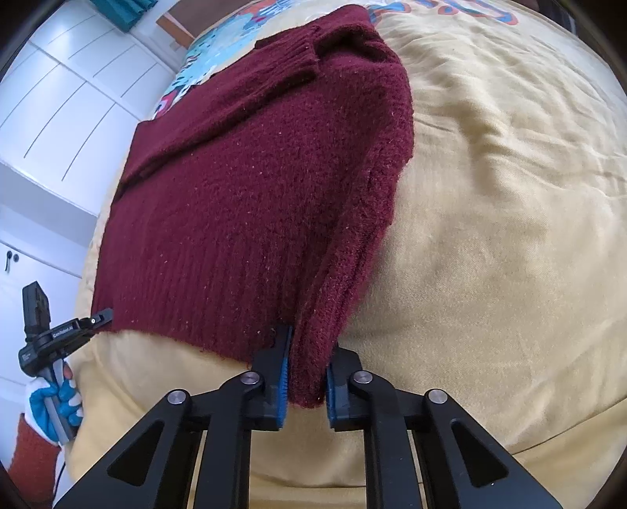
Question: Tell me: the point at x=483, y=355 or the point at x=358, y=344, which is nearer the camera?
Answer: the point at x=483, y=355

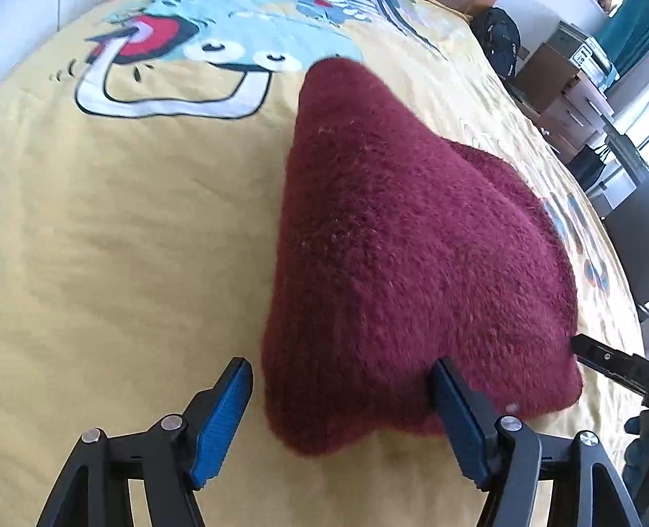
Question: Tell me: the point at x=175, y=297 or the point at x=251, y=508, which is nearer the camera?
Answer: the point at x=251, y=508

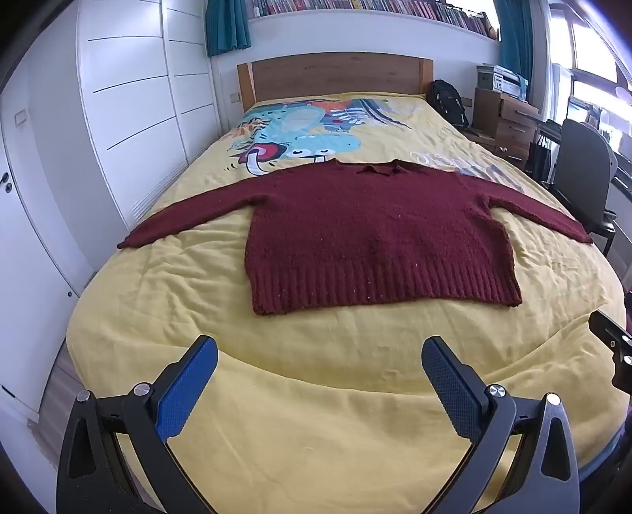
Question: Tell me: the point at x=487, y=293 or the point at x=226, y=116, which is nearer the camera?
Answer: the point at x=487, y=293

